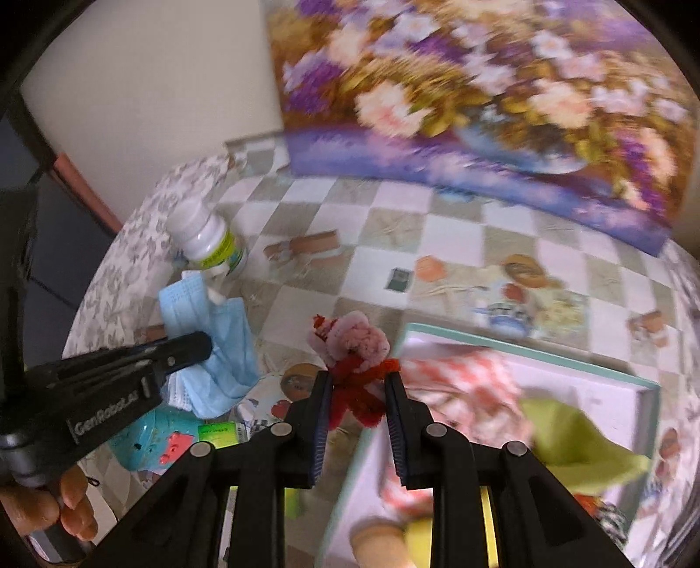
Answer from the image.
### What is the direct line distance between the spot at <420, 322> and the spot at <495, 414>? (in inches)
4

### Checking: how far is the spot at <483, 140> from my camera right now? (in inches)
9

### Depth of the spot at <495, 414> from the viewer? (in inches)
6

